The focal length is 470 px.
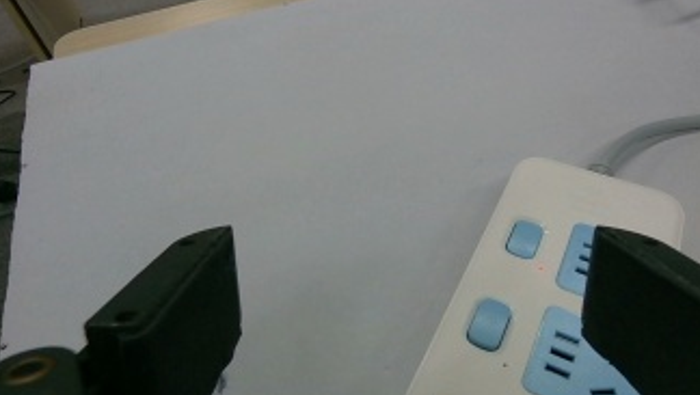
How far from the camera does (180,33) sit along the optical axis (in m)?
0.372

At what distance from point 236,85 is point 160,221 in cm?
11.8

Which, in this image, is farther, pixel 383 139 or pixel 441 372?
pixel 383 139

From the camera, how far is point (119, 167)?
10.70 inches

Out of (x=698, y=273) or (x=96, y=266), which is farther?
(x=96, y=266)

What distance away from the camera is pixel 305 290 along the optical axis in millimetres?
207

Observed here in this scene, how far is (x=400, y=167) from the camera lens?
0.835 ft

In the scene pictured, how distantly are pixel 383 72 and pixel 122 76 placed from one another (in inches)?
7.11

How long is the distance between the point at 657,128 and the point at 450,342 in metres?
0.196

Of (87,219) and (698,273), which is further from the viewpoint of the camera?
(87,219)

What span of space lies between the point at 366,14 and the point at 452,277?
0.813ft

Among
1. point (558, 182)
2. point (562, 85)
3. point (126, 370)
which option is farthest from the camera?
point (562, 85)

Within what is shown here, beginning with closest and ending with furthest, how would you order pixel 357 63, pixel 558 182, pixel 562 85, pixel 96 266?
1. pixel 558 182
2. pixel 96 266
3. pixel 562 85
4. pixel 357 63

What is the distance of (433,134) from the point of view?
10.66 inches

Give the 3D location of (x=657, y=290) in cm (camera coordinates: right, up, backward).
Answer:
(5.2, -1.6, -7.5)

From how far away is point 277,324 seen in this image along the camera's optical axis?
0.644 feet

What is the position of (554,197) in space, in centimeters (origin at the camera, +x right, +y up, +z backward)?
(8.6, 0.0, -19.3)

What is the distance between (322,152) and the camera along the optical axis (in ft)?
0.877

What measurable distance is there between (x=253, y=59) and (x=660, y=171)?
26.5 centimetres

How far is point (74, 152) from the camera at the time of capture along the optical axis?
28.5 cm

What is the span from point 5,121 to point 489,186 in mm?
1755

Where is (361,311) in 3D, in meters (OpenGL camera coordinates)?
(0.005, -0.049, -0.197)

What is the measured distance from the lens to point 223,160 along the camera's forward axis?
0.269 metres
